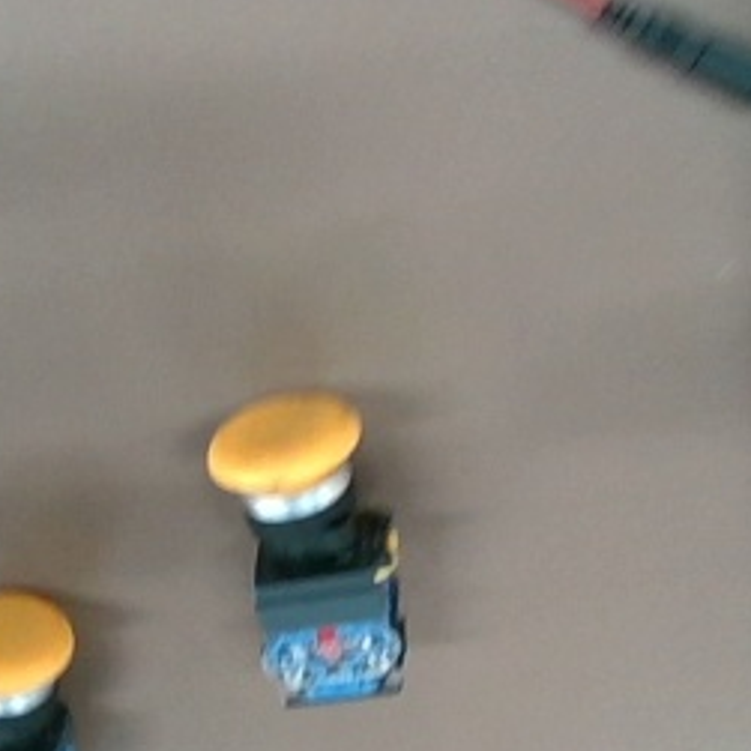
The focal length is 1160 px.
**Can I get the width of the yellow button located at 285,444? Round it. Write numbers in words.**
four centimetres

**Can you tell how far the yellow button located at 285,444 is from the camera? Round it. Write numbers in words.**
twenty-nine centimetres

